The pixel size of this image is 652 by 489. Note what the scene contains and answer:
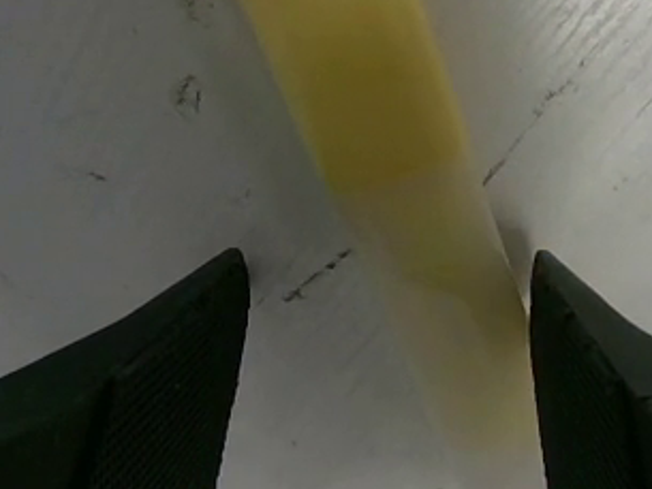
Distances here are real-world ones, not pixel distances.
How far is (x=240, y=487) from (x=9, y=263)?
2.55 inches

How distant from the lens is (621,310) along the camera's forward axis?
0.152 meters

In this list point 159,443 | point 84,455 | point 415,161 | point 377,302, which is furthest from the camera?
point 377,302

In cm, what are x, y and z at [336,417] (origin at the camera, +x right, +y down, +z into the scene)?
(0.2, 3.4, 16.8)

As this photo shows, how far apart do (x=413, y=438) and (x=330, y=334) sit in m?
0.030

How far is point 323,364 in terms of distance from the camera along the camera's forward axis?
0.162 m

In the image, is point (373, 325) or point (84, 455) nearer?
point (84, 455)

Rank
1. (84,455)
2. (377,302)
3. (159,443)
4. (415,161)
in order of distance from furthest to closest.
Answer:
1. (377,302)
2. (415,161)
3. (159,443)
4. (84,455)

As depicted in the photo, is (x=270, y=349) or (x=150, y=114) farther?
(x=270, y=349)

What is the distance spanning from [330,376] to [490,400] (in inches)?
1.22

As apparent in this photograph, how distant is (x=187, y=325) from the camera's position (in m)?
0.116

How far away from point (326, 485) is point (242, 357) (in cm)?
3.6

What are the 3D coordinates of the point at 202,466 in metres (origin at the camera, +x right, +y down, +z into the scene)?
(-0.017, 0.032, 0.126)

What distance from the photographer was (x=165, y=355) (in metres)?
0.107

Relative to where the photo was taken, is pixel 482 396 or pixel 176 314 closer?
pixel 176 314

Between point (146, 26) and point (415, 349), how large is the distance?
0.244 ft

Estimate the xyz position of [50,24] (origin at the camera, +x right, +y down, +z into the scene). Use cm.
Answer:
(-4.3, -3.4, 13.2)

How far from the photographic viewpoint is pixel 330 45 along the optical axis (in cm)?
12.5

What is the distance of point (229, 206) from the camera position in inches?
5.76

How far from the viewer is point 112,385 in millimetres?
91

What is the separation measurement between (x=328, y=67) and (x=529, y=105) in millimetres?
34

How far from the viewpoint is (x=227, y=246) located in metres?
0.150

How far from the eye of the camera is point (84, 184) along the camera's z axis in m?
0.146
